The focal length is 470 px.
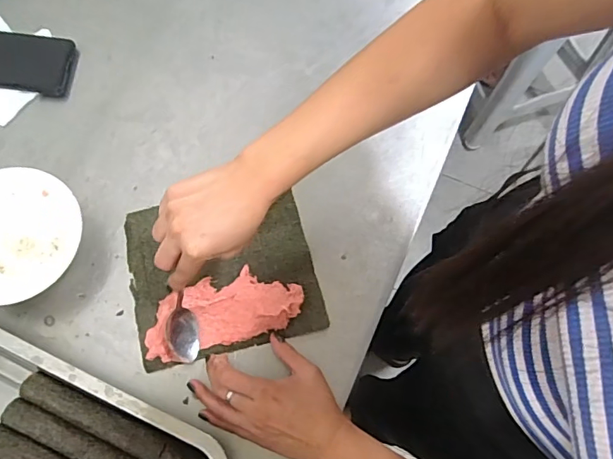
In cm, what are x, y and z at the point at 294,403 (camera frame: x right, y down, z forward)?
(-1.2, 15.9, 40.9)

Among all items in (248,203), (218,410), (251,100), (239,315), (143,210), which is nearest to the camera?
(248,203)

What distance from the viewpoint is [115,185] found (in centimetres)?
52.7

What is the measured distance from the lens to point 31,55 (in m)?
0.572

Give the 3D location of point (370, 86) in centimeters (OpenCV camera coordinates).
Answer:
(4.4, -10.1, 35.8)

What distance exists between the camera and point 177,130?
1.825ft

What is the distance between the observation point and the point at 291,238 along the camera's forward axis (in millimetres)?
514

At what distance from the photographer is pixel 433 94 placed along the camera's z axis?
0.366m

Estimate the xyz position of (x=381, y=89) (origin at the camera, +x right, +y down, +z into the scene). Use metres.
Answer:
(0.052, -0.099, 0.359)

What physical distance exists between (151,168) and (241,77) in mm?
158

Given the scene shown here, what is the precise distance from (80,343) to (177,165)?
0.744 ft

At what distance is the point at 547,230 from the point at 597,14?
179mm

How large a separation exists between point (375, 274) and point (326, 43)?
0.305 metres

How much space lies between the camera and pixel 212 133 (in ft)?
1.839

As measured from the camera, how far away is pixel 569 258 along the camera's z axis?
191 millimetres

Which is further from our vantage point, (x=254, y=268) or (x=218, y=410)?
(x=254, y=268)

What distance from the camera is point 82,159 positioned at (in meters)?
0.535

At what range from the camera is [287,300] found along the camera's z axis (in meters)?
0.469

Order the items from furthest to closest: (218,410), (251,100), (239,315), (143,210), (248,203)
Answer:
(251,100) → (143,210) → (239,315) → (218,410) → (248,203)

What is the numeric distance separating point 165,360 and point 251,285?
117mm

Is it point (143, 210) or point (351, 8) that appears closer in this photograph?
point (143, 210)

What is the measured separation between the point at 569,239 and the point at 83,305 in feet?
1.472

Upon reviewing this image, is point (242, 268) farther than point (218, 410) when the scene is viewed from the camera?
Yes
